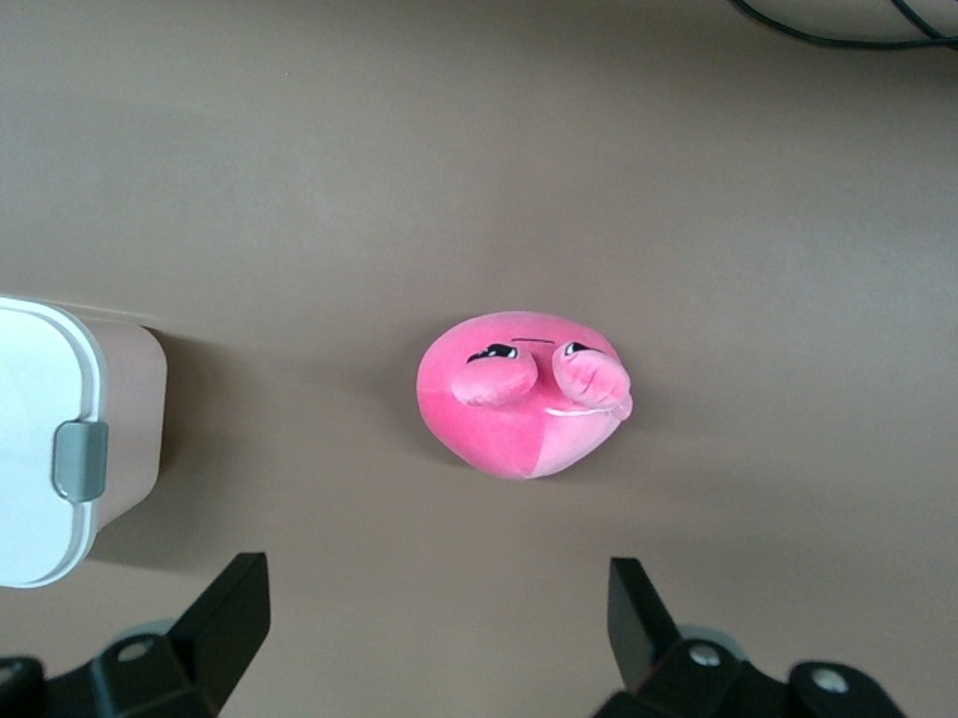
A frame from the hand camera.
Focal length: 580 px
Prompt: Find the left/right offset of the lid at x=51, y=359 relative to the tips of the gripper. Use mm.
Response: 321 mm left to line up with the lid at x=51, y=359.

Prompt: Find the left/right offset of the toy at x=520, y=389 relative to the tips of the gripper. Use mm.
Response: 39 mm right to line up with the toy at x=520, y=389.

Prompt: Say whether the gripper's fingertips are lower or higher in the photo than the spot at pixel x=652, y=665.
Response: In the photo, the gripper's fingertips appear higher than the spot at pixel x=652, y=665.

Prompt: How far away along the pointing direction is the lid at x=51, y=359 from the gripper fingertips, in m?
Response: Roughly 0.289 m.

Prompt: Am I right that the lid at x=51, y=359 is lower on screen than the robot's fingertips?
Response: No.

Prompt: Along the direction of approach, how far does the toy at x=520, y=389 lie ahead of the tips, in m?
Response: That'd be 0.242 m.

